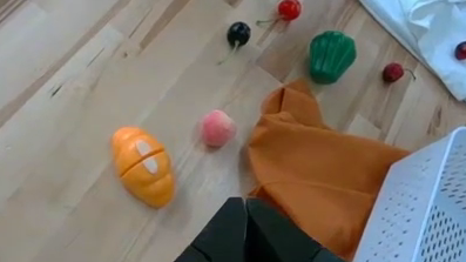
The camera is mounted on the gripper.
Imagine someone sliding the green pepper at pixel (x=332, y=46) over to the pink produce at pixel (x=220, y=128). Right or left, in the image?
left
Will the fingertips stop short of the pink produce at pixel (x=220, y=128) if the gripper is pushed forward 50 cm? True or false?
False
Up or down: which image direction moves the gripper toward the green pepper at pixel (x=332, y=46)?
up
Which direction on screen, down or up, brings the green pepper at pixel (x=332, y=46) to the pink produce at pixel (x=220, y=128)?
down
Say the robot moves its gripper 60 cm forward in the direction it's pointing. Would the fingertips end up past where they'd be level with the green pepper at pixel (x=332, y=46)? True or false?
True
